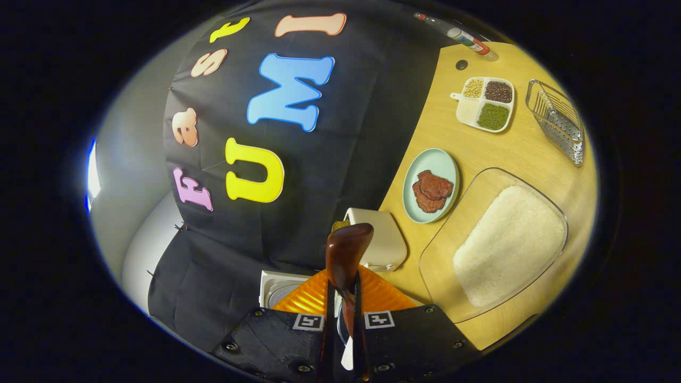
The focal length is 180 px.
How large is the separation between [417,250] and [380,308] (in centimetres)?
41.4

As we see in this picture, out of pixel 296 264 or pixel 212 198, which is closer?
pixel 212 198

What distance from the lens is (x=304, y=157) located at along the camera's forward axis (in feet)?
2.081

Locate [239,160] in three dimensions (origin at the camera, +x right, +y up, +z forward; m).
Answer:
(-0.450, 0.169, 0.638)

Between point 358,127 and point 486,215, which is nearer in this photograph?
point 486,215

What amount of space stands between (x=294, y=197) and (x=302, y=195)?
0.040 metres

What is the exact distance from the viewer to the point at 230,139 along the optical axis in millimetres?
583

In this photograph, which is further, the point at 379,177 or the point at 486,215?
the point at 379,177

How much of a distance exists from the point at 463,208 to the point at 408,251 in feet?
0.773

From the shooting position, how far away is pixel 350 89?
1.589ft

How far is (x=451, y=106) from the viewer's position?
34.8cm

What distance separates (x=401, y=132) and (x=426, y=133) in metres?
0.113

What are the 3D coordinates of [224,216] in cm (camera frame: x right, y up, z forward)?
(-65.3, -13.7, 77.8)

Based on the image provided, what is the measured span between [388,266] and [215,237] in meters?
1.032

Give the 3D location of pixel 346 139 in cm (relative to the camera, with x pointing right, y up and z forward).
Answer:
(1.7, 22.6, 59.5)

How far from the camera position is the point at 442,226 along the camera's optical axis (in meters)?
0.355

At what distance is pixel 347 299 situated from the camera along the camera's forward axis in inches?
4.28

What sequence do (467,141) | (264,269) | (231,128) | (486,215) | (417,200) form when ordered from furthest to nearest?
(264,269) → (231,128) → (417,200) → (467,141) → (486,215)

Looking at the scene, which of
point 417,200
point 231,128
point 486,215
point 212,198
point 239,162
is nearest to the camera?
point 486,215

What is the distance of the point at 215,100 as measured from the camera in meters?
0.479

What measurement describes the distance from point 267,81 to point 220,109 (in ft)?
0.846

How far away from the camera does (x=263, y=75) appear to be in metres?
0.438

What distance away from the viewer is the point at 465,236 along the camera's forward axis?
0.277 meters
